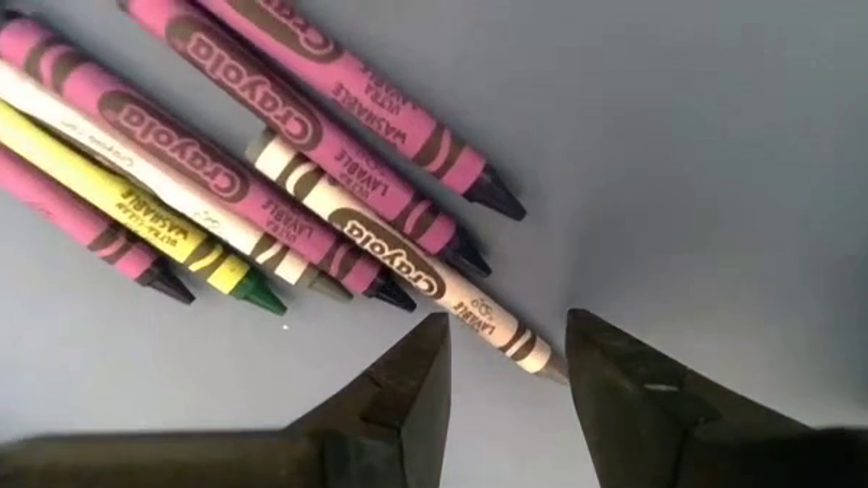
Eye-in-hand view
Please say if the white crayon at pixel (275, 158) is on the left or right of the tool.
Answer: left
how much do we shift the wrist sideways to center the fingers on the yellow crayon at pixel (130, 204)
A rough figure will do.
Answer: 80 mm to the left
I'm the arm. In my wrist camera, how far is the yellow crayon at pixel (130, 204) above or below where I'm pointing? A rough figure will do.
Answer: 32 mm up
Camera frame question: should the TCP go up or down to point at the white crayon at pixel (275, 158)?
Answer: up
